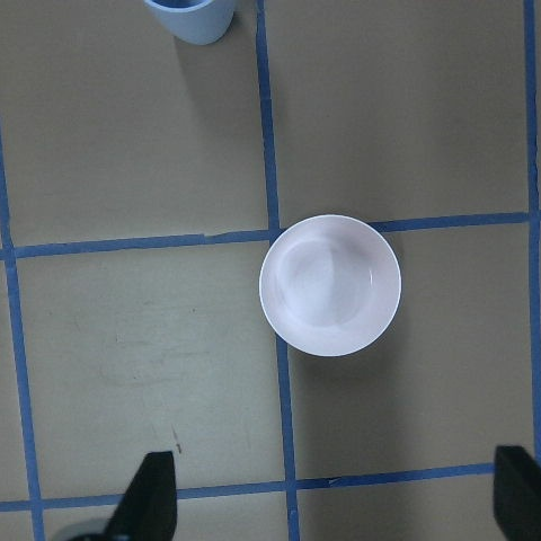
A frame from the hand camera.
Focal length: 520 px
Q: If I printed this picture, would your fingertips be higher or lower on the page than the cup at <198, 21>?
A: lower
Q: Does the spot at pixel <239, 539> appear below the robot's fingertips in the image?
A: yes
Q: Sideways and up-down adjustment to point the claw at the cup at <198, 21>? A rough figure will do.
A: 8 centimetres left, 22 centimetres up
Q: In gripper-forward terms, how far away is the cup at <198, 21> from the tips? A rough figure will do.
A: about 26 centimetres
